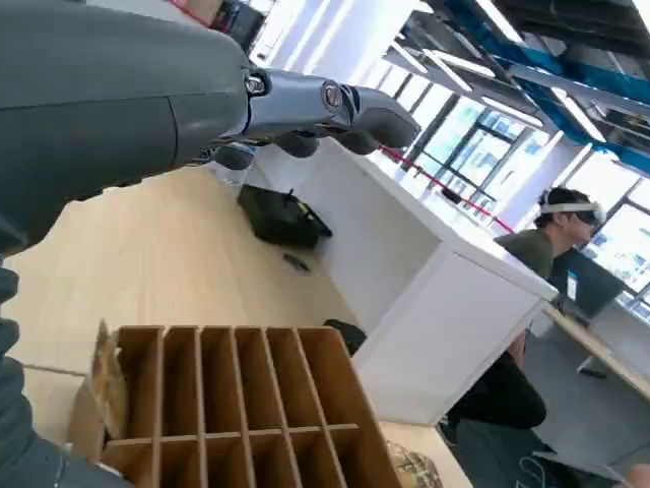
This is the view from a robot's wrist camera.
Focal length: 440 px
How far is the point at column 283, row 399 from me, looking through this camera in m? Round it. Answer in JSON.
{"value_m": 0.3}
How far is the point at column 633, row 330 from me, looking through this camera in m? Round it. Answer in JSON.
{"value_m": 2.4}
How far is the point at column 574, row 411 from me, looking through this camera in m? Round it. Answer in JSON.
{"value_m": 2.3}
